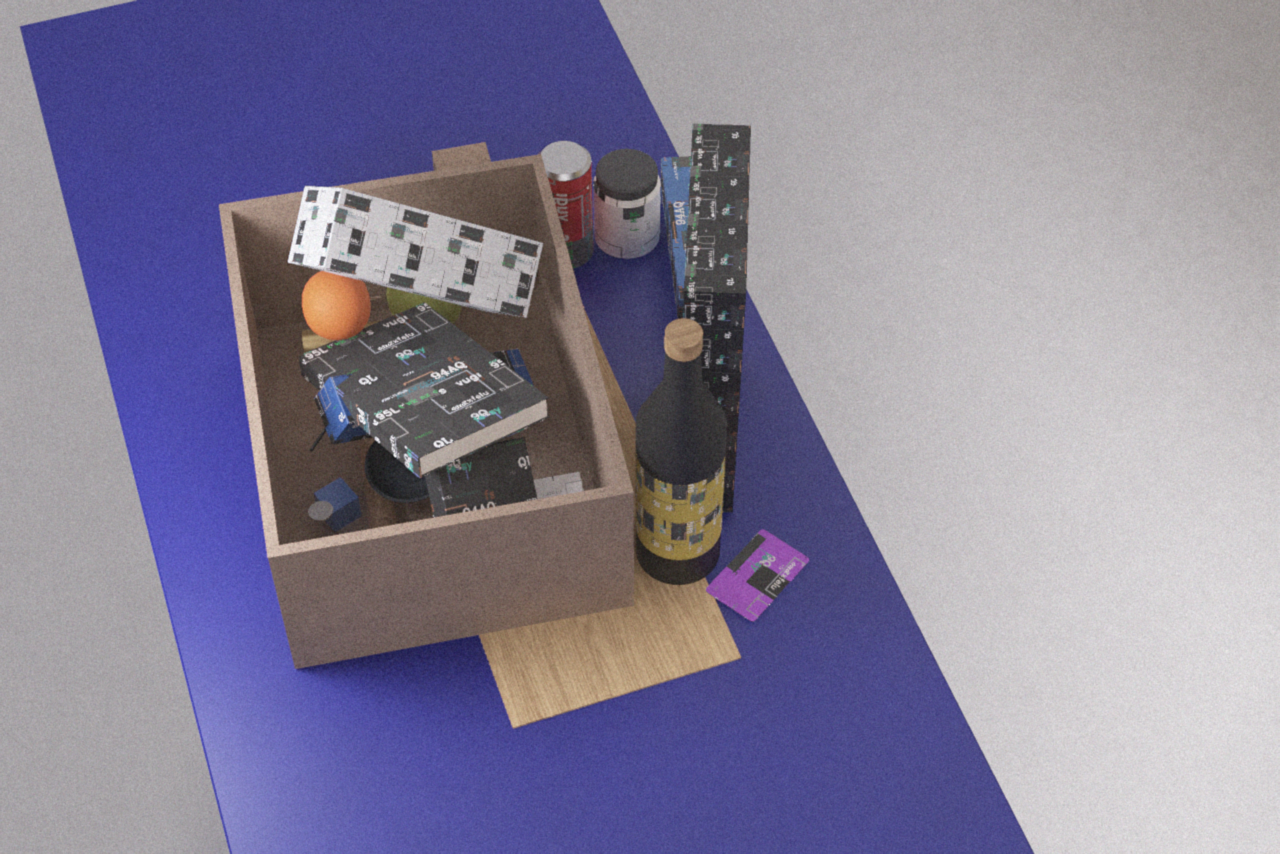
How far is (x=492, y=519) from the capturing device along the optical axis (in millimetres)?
1721

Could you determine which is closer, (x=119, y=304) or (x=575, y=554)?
(x=575, y=554)

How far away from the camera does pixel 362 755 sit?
1779 millimetres

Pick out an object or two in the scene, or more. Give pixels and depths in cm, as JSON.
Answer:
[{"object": "can", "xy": [572, 196], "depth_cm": 202.8}, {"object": "bottle", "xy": [680, 466], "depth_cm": 174.4}]

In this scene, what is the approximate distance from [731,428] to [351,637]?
0.373m

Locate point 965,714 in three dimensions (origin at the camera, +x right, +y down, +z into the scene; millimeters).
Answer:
(439, 388, 2853)

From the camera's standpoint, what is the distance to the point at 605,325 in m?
2.072

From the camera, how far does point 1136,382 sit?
320.8 centimetres

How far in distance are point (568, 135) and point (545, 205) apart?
0.318 meters

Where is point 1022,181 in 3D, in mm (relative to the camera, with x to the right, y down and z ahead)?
(627, -402, 3468)

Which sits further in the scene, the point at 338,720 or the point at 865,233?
the point at 865,233

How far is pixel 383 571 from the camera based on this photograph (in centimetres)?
174.4

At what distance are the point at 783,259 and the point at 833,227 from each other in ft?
0.356

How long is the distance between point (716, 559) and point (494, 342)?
33.3 cm

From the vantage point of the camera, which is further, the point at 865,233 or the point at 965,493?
the point at 865,233

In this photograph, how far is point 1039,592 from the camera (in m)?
2.974

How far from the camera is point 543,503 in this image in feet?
5.669

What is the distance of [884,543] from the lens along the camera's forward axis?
9.924 ft
